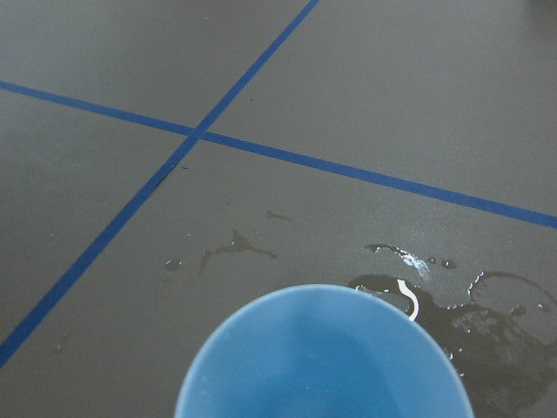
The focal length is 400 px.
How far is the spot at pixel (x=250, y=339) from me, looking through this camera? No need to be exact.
about 0.14 meters
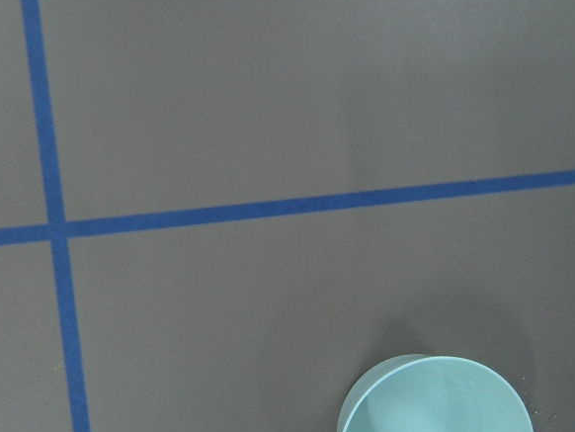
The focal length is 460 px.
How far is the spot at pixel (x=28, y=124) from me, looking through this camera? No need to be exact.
about 0.27 meters
